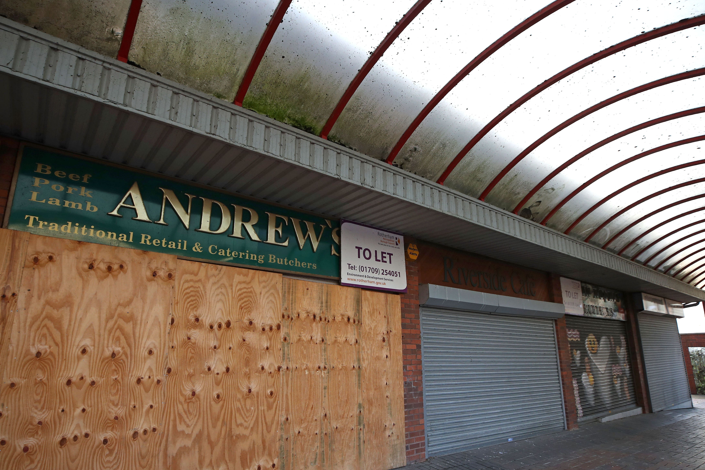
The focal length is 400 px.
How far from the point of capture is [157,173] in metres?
4.86

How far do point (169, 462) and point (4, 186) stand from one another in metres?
3.28

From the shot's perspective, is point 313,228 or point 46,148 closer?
point 46,148

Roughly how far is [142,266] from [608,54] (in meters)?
6.52

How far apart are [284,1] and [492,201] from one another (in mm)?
5059

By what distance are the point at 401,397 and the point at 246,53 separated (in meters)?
5.34

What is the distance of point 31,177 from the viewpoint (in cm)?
411

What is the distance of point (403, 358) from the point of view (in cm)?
658

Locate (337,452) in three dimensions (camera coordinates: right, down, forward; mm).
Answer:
(-203, 3049, 5427)

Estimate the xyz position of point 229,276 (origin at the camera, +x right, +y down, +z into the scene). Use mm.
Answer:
(-1552, 530, 5010)

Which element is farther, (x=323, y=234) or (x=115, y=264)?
(x=323, y=234)

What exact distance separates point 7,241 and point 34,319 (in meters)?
0.78

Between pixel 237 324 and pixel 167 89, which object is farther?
pixel 237 324

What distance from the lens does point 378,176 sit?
551 cm

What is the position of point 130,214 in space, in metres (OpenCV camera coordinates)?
(-2.53, -0.22, 4.57)

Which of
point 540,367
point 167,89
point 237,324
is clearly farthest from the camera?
point 540,367

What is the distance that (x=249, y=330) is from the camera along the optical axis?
5026 mm

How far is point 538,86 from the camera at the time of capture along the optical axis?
19.0 ft

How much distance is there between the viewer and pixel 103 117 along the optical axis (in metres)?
3.85

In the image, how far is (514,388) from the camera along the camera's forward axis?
851 centimetres

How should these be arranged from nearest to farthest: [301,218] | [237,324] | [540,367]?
1. [237,324]
2. [301,218]
3. [540,367]

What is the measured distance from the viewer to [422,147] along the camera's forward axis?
240 inches

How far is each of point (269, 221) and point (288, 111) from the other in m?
1.50
